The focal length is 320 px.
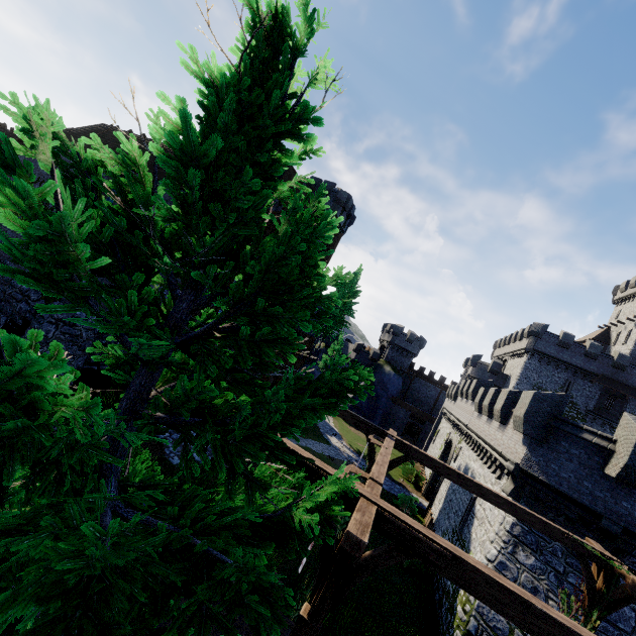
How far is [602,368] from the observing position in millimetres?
39756

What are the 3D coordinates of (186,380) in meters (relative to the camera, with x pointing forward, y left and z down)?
(2.22, 0.91, 0.43)

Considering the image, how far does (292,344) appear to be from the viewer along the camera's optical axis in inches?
74.4

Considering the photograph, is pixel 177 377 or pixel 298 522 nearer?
pixel 298 522

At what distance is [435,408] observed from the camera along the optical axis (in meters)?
57.9

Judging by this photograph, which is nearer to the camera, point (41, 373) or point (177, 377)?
point (41, 373)

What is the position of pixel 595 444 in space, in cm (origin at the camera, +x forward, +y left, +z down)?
(1183, -1011, 463)

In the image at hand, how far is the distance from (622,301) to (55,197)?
71131 mm

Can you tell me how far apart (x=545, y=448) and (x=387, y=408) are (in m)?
41.2

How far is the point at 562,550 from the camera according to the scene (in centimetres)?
1170

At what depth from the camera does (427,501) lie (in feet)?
101

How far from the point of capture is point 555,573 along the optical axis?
1159 centimetres

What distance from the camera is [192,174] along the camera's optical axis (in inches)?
75.1

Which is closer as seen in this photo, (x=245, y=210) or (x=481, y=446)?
(x=245, y=210)

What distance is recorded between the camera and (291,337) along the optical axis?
1966 millimetres

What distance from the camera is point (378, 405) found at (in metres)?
52.8

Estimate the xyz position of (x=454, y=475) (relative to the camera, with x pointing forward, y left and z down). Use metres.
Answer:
(9.41, -3.98, 4.60)

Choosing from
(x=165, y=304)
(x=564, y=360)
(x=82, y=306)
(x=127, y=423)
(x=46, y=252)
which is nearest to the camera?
(x=46, y=252)

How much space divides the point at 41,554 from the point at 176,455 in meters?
13.3

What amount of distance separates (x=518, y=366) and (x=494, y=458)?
32616 mm

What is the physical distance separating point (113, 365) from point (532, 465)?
1563cm

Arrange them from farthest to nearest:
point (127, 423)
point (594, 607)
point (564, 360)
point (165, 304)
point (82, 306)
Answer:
point (564, 360), point (594, 607), point (165, 304), point (127, 423), point (82, 306)

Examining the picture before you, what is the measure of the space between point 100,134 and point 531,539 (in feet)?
114
